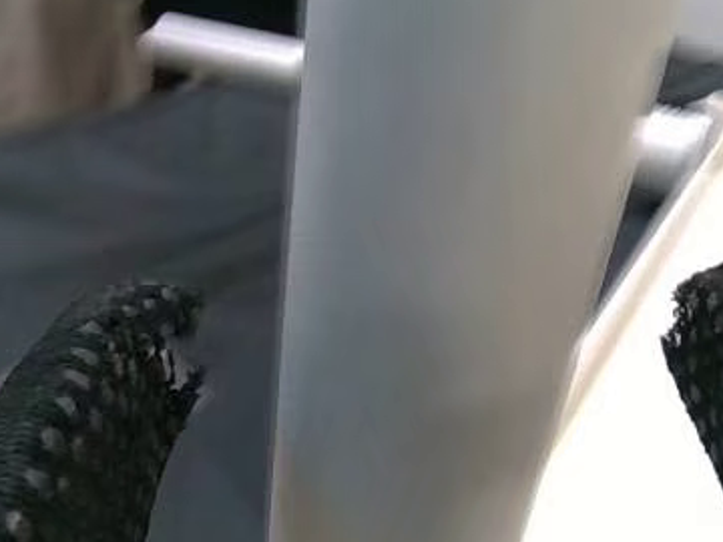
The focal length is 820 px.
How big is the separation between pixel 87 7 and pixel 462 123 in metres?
0.990

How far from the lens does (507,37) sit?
0.070 meters

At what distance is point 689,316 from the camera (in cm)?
9.6

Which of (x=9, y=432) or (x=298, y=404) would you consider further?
(x=298, y=404)

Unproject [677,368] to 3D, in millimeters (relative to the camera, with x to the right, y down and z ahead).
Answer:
(38, 12, 98)

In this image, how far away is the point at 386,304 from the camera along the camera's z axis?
0.266 feet

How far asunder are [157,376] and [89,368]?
0.038 ft

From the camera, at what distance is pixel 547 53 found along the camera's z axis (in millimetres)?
71

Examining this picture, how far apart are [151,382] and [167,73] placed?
549 millimetres

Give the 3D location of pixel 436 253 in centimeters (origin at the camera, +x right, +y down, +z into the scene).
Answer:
(0.7, -0.2, 7.8)

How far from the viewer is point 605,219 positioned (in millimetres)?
81

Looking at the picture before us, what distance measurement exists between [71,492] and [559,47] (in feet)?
0.182

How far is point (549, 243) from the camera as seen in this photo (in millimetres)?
79

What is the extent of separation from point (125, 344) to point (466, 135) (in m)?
0.040

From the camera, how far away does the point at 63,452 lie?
0.067 meters

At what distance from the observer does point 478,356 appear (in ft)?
0.271

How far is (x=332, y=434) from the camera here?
0.301ft

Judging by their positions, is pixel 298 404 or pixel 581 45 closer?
pixel 581 45

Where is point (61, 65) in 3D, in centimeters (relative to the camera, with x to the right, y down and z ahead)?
(-35.1, -24.0, 96.3)

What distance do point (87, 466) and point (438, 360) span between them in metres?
0.035
